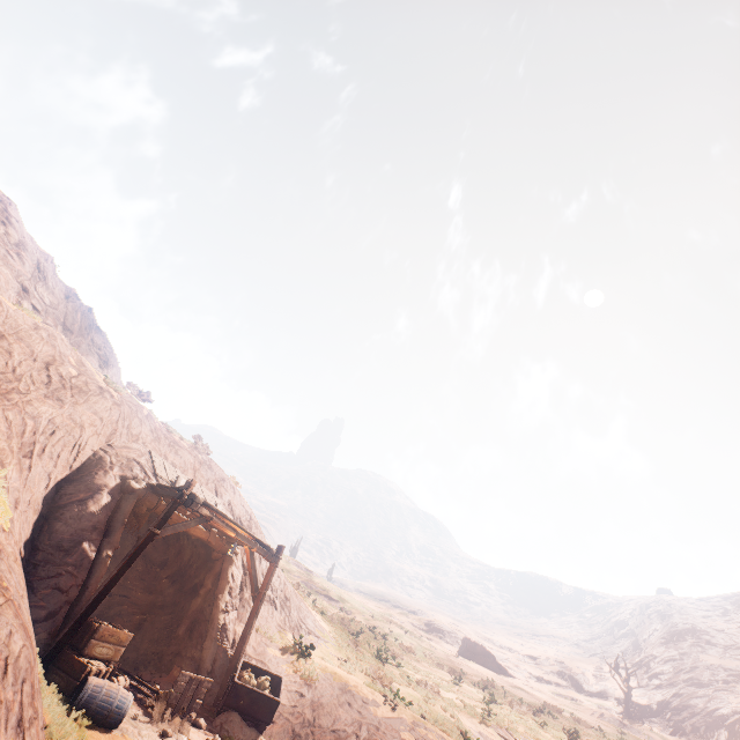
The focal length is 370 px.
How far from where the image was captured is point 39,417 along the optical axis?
1054cm

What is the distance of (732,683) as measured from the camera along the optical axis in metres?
45.1

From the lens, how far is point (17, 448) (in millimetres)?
9438

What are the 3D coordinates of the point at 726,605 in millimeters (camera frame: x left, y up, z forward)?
(-64773, -42727, 67188)

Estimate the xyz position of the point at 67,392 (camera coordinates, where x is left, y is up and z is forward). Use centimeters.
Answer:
(993, -74, 1215)

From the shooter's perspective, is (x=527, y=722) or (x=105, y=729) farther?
(x=527, y=722)

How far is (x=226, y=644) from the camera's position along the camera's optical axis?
12.7m

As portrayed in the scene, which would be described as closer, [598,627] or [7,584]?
[7,584]

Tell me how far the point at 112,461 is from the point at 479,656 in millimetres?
53315

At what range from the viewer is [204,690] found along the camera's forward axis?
957 centimetres

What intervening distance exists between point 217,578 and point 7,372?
9885 millimetres

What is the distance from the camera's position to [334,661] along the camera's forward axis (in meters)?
15.6

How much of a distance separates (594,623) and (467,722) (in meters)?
84.3

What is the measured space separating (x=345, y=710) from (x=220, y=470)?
36.3ft

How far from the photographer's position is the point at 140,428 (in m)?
14.7

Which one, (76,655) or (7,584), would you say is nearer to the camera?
(7,584)

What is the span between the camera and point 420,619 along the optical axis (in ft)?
194

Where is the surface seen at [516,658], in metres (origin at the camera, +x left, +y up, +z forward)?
(-22.95, -45.27, 58.06)

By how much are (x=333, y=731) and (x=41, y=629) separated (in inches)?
328

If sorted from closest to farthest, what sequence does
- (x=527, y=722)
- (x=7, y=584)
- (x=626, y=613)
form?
(x=7, y=584)
(x=527, y=722)
(x=626, y=613)

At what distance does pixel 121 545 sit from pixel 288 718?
39.4 ft

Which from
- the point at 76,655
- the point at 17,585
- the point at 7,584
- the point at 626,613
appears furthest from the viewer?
the point at 626,613

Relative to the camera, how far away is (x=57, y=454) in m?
10.6
